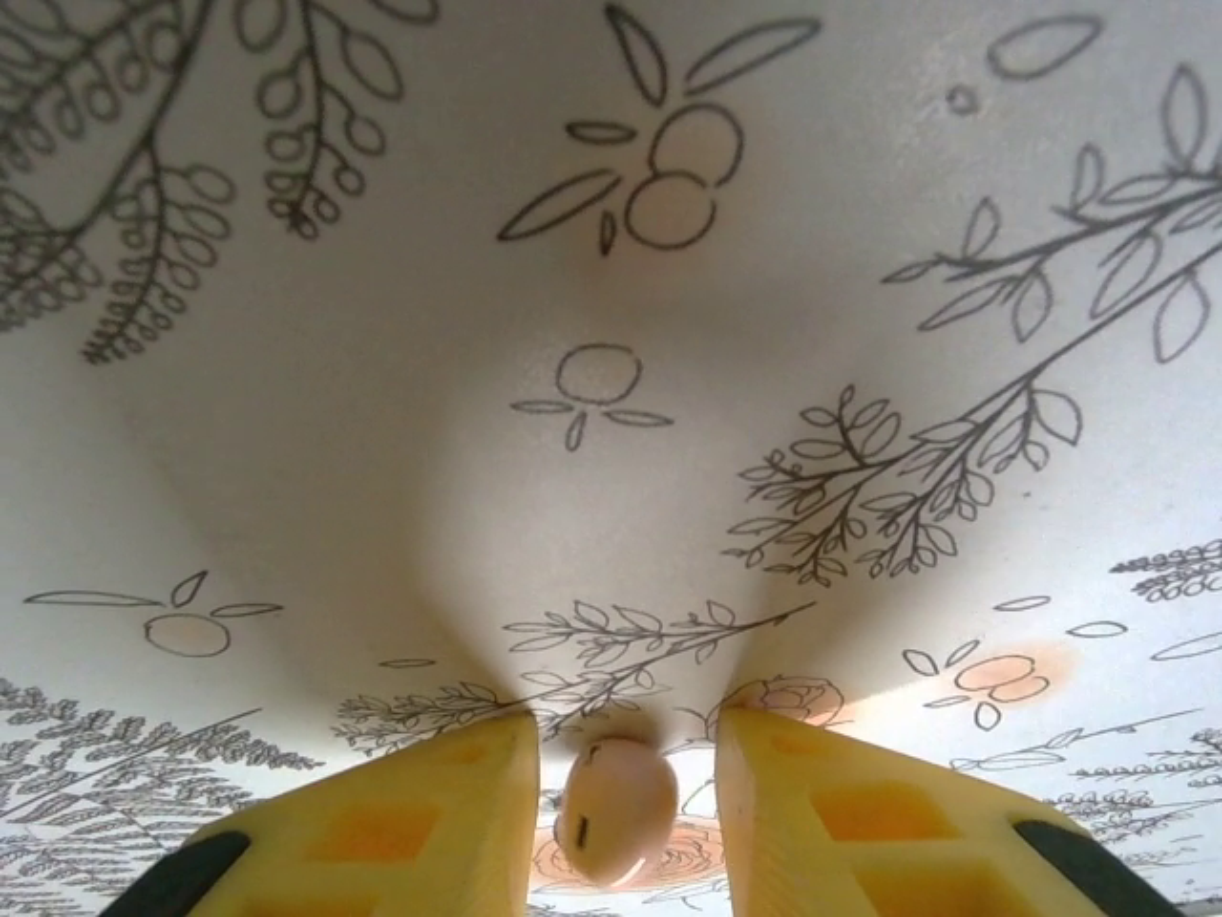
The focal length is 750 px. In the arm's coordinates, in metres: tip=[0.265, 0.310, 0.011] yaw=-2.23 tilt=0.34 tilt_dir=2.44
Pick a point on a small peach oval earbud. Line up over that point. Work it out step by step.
Small peach oval earbud: pixel (621, 791)
Where the gripper would land: (626, 742)
Offset right in the image ≈ 0.000 m
Offset up in the image ≈ 0.003 m
Image right, in the arm's axes = (cos(yaw), sin(yaw)) = (cos(-2.23), sin(-2.23)) = (-0.612, -0.790)
Image up, in the arm's axes = (-sin(yaw), cos(yaw)) = (0.790, -0.612)
Move = offset right · image right + offset up · image up = 0.000 · (-0.612, -0.790) + 0.003 · (0.790, -0.612) = (0.002, -0.002) m
Target = tip + move = (0.265, 0.310) + (0.002, -0.002) = (0.267, 0.308) m
Length of the move = √(0.002² + (-0.002)²) = 0.003 m
Lined up to begin with (within 0.02 m)? 0.003 < 0.02, so yes
